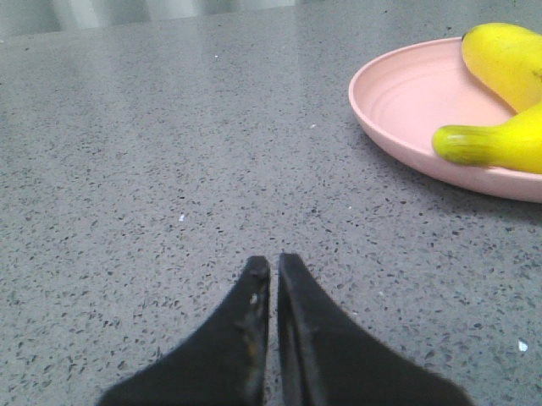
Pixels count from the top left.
distance camera to the pink plate seen at (406, 101): 299 mm
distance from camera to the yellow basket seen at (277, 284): Can't see any yellow basket
